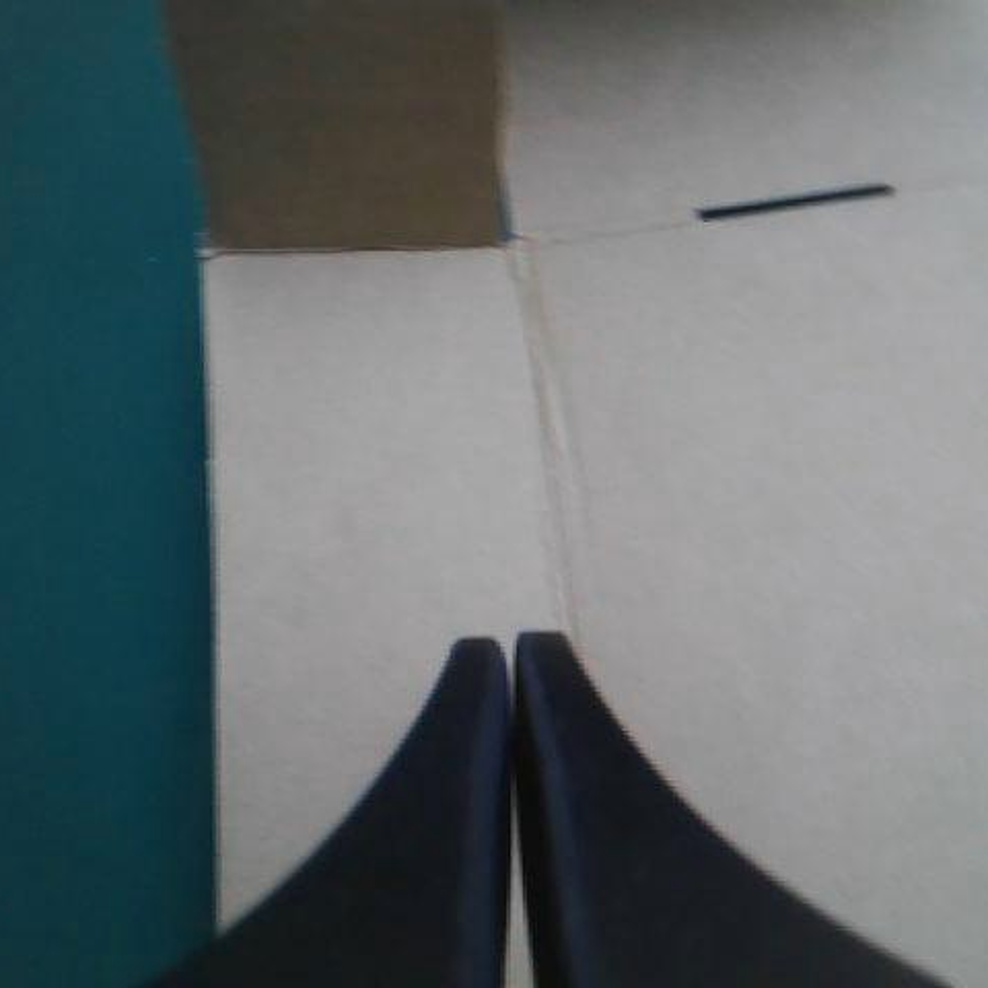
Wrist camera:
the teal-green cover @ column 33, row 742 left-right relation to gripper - left
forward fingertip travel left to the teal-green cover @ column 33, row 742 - 6 inches
